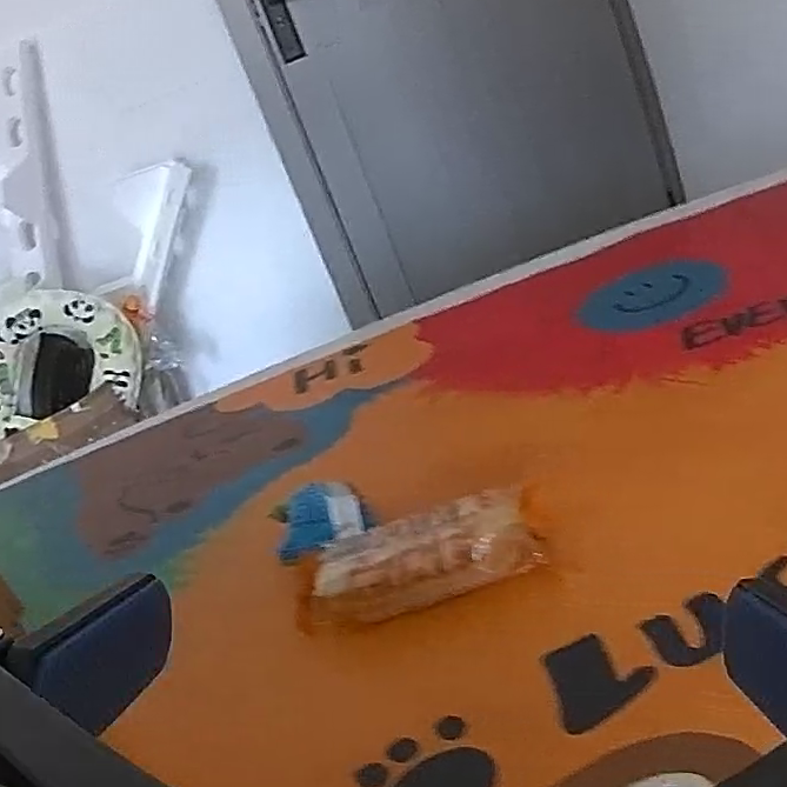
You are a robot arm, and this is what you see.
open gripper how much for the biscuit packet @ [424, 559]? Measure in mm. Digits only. 38
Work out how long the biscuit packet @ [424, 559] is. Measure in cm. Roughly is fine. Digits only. 9
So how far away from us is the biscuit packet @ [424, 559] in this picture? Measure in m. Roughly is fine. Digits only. 0.33
